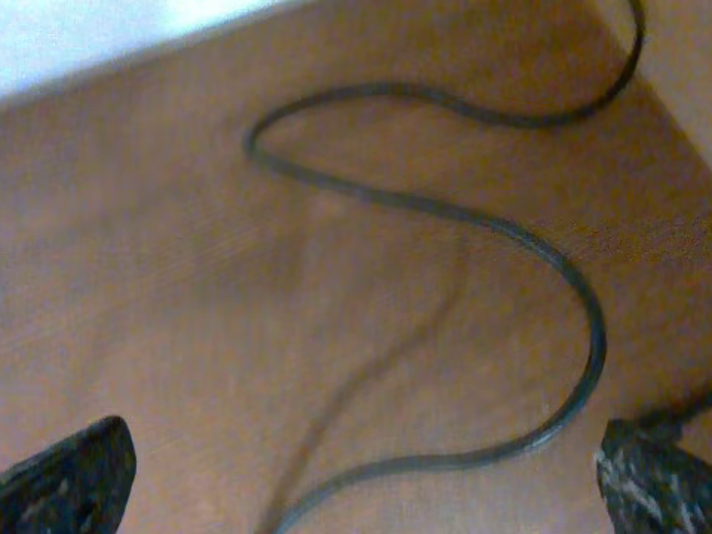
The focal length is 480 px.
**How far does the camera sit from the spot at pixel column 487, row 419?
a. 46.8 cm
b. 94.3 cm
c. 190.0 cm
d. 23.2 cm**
d.

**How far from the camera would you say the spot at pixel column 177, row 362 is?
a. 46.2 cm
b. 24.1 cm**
b.

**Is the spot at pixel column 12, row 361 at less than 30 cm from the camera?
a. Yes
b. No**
a.

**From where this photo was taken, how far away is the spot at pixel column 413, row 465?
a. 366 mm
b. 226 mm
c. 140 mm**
b.

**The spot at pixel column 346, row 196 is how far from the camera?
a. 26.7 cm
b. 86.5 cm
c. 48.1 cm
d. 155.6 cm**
a.

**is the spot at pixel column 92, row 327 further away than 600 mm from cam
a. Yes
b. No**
b.

